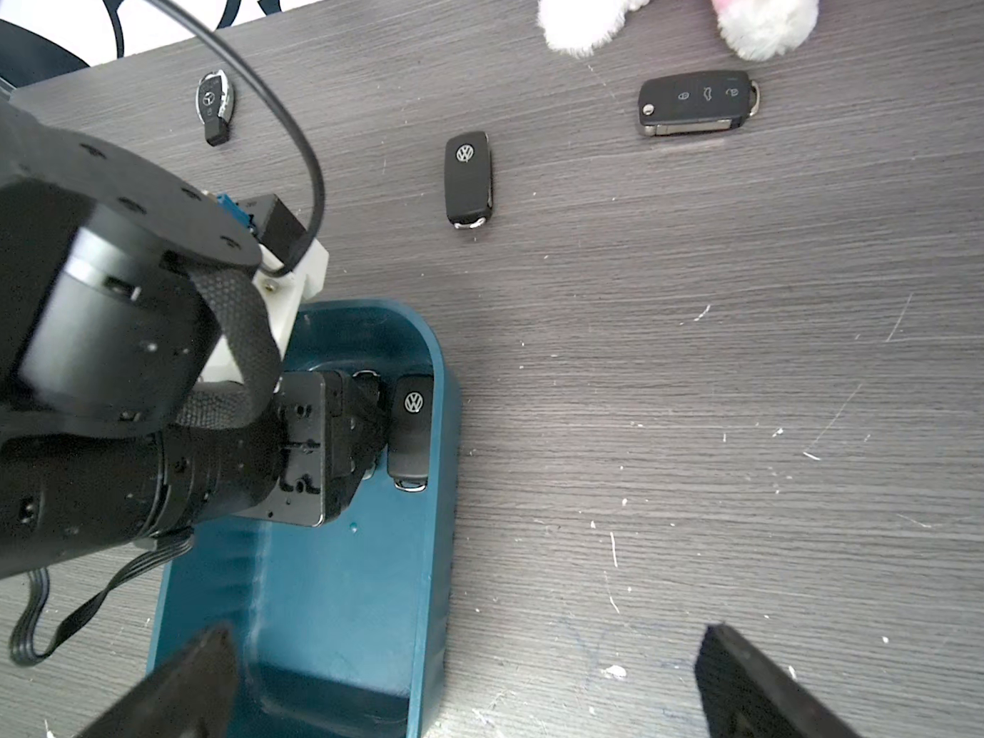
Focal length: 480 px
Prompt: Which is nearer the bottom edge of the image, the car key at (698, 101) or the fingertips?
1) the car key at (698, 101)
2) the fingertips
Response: 2

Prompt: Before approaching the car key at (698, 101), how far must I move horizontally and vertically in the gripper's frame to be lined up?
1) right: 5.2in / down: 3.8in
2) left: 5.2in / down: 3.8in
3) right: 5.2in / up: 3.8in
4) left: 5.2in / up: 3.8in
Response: 3

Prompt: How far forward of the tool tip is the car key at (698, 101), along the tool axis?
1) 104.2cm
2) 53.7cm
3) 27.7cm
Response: 3

